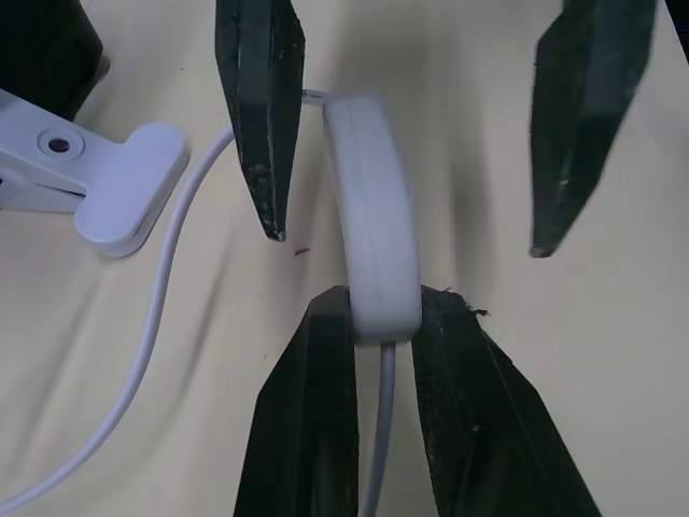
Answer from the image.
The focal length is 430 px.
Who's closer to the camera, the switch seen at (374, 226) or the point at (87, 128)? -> the switch seen at (374, 226)
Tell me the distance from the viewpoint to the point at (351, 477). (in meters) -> 0.062 meters
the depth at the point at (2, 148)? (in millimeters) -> 178 millimeters
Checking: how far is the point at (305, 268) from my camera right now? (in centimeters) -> 17.5 centimeters
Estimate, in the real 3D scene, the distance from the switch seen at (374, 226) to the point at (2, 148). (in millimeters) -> 184 millimeters
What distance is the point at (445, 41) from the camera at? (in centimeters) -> 23.2 centimeters
